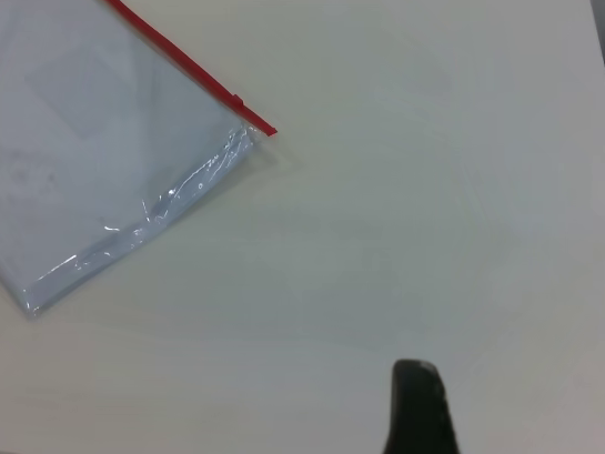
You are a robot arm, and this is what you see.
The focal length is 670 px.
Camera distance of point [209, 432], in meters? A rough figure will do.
0.45 meters

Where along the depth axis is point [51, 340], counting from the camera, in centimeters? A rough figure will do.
48 centimeters

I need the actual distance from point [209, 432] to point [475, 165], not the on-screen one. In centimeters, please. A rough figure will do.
31 centimeters

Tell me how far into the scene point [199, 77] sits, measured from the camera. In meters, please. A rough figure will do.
0.60 meters

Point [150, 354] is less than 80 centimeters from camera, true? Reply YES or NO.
YES

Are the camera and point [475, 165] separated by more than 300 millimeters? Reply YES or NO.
YES

